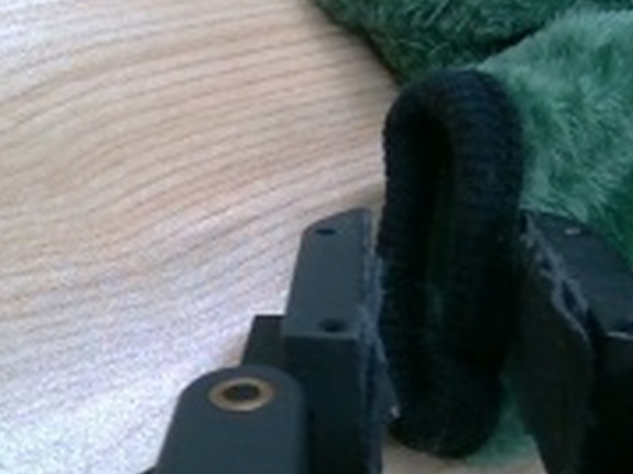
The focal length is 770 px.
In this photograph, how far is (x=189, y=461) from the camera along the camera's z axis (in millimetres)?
62

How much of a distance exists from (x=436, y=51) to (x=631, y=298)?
74 mm

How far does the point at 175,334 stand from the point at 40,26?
56 millimetres

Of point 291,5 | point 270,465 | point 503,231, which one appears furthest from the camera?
point 291,5

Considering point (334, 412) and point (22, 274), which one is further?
point (22, 274)

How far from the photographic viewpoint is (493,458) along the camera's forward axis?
0.366ft

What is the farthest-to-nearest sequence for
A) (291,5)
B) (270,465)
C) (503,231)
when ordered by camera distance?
1. (291,5)
2. (503,231)
3. (270,465)

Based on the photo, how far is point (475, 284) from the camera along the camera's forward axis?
91mm

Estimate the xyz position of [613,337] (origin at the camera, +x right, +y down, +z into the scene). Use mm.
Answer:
(27, 9, 68)

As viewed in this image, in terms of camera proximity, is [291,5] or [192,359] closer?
[192,359]

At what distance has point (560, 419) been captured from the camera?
77 mm

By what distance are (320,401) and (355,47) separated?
0.297 feet

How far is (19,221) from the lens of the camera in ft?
0.35

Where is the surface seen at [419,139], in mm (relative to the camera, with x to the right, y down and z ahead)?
(14, -13, 100)

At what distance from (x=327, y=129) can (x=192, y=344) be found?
4.7 cm

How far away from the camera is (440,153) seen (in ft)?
0.33

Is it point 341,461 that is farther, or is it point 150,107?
point 150,107

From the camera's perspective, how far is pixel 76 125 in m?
0.12

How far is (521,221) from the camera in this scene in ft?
0.31

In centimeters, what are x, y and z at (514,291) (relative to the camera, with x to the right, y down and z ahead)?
(2.4, 0.7, 9.1)

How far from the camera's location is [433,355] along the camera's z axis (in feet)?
0.31

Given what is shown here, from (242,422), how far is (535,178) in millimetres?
55

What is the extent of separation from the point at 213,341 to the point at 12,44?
0.186ft
